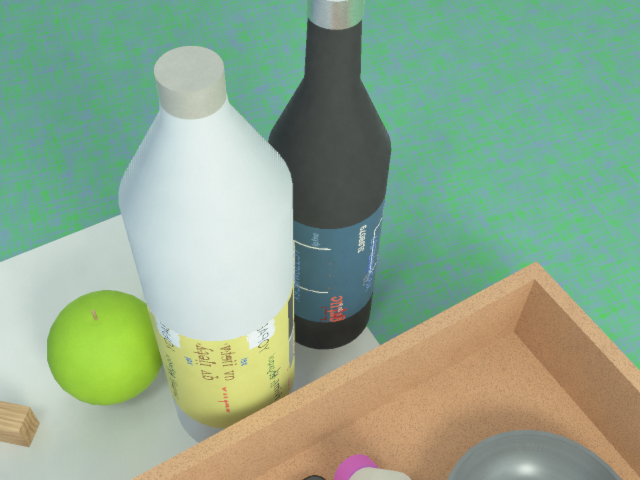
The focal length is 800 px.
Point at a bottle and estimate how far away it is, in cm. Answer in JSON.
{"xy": [212, 247], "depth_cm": 37.9}
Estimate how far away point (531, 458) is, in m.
0.549
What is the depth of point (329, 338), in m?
0.605
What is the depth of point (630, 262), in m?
0.676
